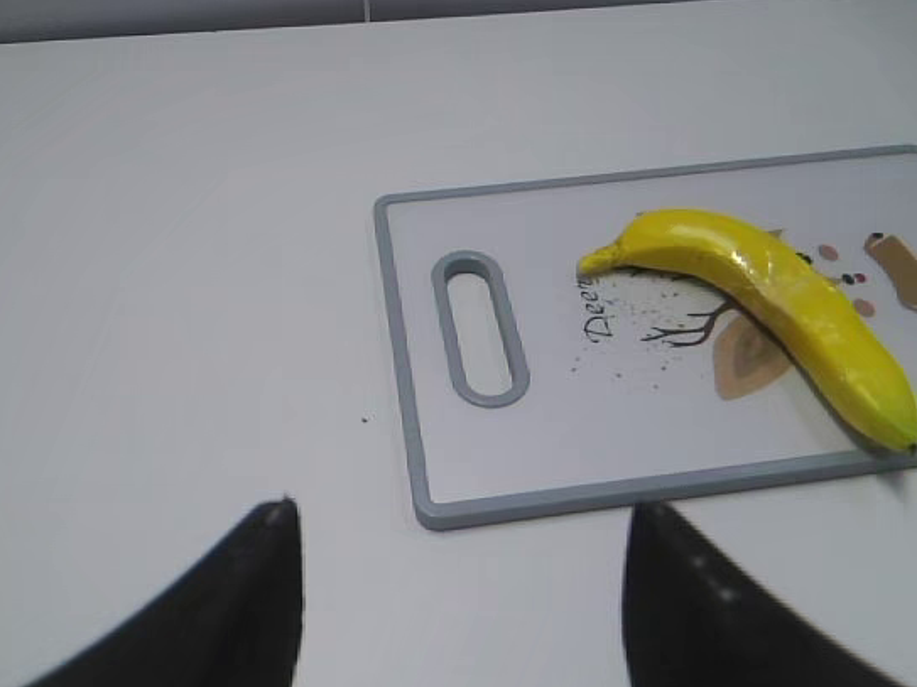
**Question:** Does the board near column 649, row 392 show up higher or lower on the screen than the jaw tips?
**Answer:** higher

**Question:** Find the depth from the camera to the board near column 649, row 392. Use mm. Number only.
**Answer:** 412

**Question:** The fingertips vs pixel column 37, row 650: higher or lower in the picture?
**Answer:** higher

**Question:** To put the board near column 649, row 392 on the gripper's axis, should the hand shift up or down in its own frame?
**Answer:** down

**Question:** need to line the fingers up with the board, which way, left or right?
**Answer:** right

